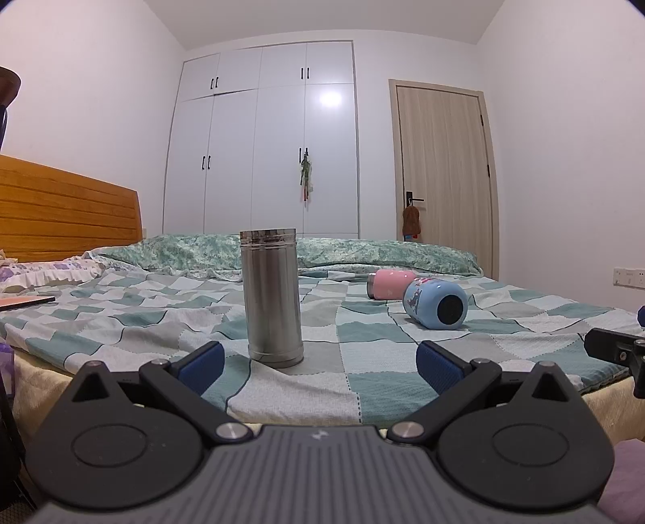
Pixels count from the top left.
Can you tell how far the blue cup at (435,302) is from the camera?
about 0.42 metres

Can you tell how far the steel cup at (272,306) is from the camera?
about 0.30 metres

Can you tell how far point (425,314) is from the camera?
about 0.43 metres

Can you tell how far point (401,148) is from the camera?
about 2.26 metres

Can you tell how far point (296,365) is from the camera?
about 0.30 metres

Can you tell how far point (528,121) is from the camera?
about 1.63 metres

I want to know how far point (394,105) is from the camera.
about 2.25 metres

